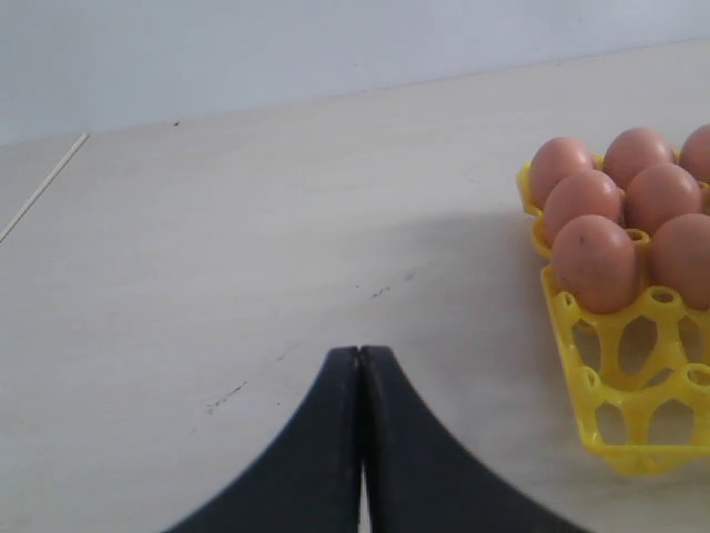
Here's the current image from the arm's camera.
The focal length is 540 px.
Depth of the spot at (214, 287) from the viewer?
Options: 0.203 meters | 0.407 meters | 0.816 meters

0.407 meters

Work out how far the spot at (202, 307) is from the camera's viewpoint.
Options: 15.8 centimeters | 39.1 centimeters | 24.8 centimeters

39.1 centimeters

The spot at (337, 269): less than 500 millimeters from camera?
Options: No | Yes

Yes

